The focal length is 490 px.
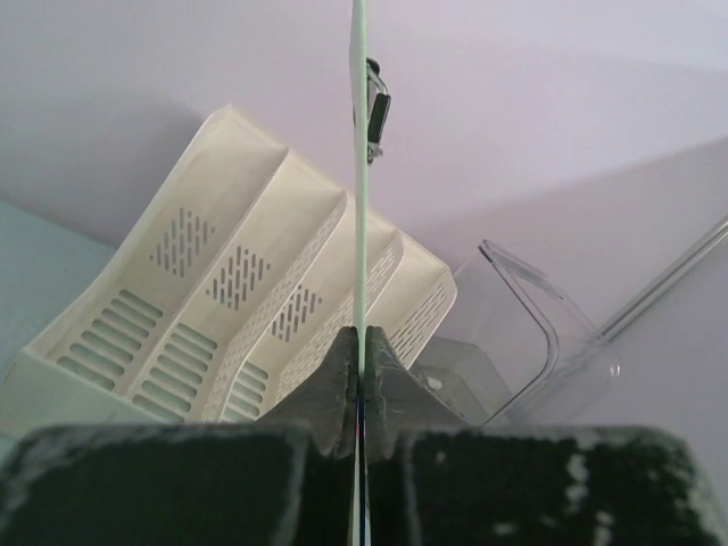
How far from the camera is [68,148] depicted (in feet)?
1.925

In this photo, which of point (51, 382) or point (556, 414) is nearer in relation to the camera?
point (51, 382)

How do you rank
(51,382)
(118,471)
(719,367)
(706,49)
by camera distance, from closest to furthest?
(118,471) < (51,382) < (706,49) < (719,367)

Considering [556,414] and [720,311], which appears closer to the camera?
[556,414]

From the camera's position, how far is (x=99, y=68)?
21.48 inches

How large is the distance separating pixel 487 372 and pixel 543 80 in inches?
17.88

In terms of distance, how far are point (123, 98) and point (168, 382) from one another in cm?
33.2

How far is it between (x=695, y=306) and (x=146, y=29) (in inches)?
41.08

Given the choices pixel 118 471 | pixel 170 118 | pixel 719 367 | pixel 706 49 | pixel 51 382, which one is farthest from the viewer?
pixel 719 367

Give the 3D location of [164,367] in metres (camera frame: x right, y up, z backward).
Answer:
(-0.227, -0.108, -0.558)

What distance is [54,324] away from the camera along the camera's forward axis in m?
0.402

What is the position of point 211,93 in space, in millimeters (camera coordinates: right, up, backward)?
(-184, 215, -588)

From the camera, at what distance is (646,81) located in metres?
0.718

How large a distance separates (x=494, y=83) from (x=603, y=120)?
20.6 centimetres

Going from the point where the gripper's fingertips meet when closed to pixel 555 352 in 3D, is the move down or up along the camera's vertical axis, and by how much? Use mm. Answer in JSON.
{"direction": "down", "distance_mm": 62}

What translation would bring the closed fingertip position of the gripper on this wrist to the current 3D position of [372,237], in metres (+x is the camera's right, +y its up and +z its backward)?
(0.010, 0.062, -0.444)

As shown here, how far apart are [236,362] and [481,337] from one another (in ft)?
1.298

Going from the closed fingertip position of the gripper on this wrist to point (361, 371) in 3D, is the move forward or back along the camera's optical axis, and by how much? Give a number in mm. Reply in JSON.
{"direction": "back", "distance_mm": 46}

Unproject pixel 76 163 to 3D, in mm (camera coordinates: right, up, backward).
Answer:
(-352, 135, -599)

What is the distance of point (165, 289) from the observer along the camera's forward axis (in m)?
0.625

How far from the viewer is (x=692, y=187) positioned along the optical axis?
0.872m

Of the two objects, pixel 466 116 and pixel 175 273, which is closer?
pixel 175 273

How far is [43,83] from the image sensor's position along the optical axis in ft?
1.780

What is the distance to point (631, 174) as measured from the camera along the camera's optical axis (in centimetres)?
82.1

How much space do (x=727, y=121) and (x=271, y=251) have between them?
0.778 meters

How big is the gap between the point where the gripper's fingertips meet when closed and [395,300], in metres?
0.487

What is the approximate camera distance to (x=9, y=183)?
59.6cm
